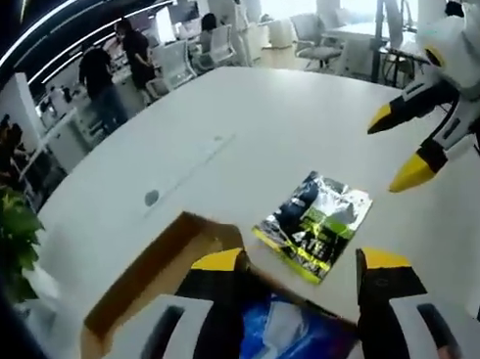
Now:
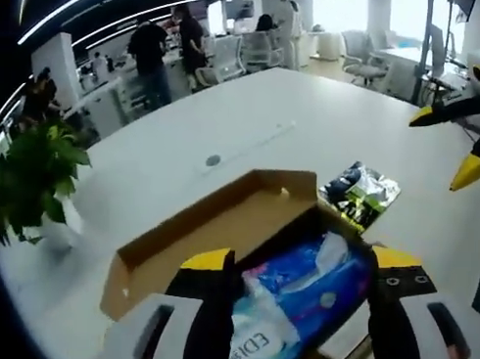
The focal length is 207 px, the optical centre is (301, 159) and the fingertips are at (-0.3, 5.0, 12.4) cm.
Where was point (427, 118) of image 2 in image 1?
[387, 121]
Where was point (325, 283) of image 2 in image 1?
out of view
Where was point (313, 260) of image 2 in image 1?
[261, 338]
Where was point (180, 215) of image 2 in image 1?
[127, 274]
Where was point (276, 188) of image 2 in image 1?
[210, 234]
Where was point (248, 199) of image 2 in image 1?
[186, 247]
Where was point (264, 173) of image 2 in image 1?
[193, 216]
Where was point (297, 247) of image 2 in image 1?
[247, 311]
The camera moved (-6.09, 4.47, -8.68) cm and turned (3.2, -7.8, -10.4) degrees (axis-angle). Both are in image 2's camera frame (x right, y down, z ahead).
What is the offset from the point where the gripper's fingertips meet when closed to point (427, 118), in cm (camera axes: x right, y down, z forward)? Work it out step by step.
Match in image 1: (387, 121)
Lens distortion: too large to triangulate
Estimated depth: about 25.9 cm
Right of the camera: about 18.5 cm
Down from the camera: about -6.0 cm
From the fingertips = (right, down, depth) - fingertips = (18.5, -6.0, 25.9) - (-0.3, 5.0, 12.4) = (18.8, -11.0, 13.5) cm
Between the fingers? no
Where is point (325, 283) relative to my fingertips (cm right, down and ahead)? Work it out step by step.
Match in image 1: out of view, so can't triangulate
Estimated depth: about 18.2 cm
Right of the camera: about 2.5 cm
Down from the camera: about 12.6 cm
From the fingertips = (right, down, depth) - fingertips = (2.5, 12.6, 18.2) - (-0.3, 5.0, 12.4) = (2.8, 7.6, 5.8) cm
Between the fingers? no
